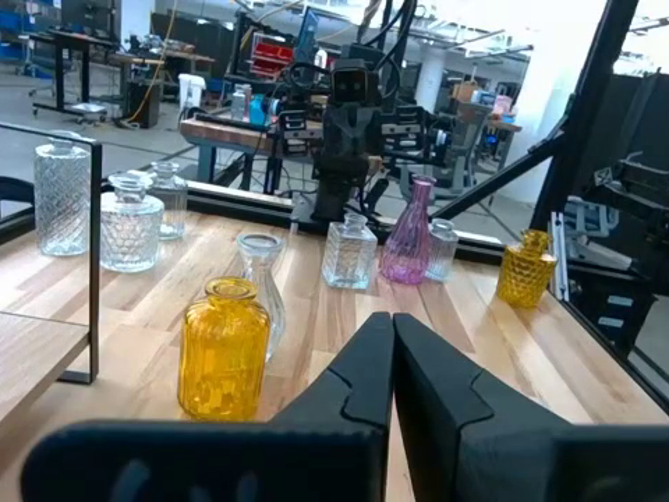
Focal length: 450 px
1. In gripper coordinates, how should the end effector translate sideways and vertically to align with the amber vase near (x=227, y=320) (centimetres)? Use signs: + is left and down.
[10, 9]
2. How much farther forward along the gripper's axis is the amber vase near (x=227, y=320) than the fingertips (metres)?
0.17
